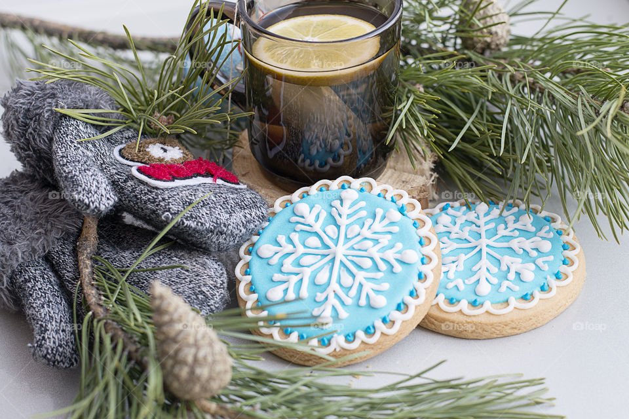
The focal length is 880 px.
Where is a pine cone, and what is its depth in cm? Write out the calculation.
Position in the image: (187, 348)
Endpoints: (156, 281), (211, 395)
Apparent span = sqrt((211 - 156)**2 + (395 - 281)**2) = 127 px
True span ~ 4.5 cm
Distance = focal length * true span / apparent span = 880 * 4.5 / 127 = 31.2 cm
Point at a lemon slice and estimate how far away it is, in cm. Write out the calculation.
Position in the image: (318, 54)
Endpoints: (247, 54), (379, 46)
Apparent span = sqrt((379 - 247)**2 + (54 - 46)**2) = 132 px
True span ~ 6.0 cm
Distance = focal length * true span / apparent span = 880 * 6.0 / 132 = 40.0 cm
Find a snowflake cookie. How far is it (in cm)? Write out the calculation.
Position in the image: (340, 270)
Endpoints: (242, 306), (432, 233)
Apparent span = sqrt((432 - 242)**2 + (306 - 233)**2) = 204 px
True span ~ 9.4 cm
Distance = focal length * true span / apparent span = 880 * 9.4 / 204 = 40.5 cm
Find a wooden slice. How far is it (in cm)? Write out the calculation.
Position in the image: (389, 176)
Endpoints: (232, 170), (434, 180)
Apparent span = sqrt((434 - 232)**2 + (180 - 170)**2) = 202 px
True span ~ 10.8 cm
Distance = focal length * true span / apparent span = 880 * 10.8 / 202 = 47.0 cm
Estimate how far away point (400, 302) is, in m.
0.393
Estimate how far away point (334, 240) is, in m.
0.418
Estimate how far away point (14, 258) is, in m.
0.388
